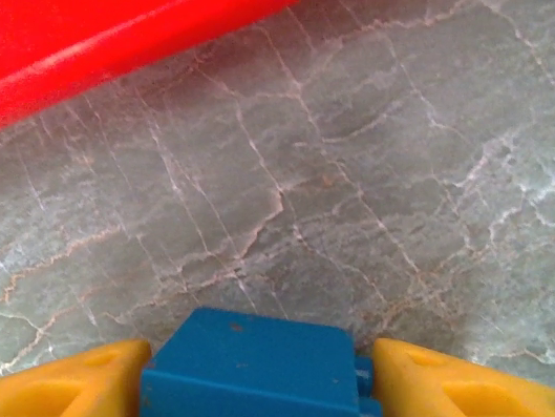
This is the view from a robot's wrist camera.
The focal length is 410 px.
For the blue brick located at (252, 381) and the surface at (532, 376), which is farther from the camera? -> The surface at (532, 376) sits farther back.
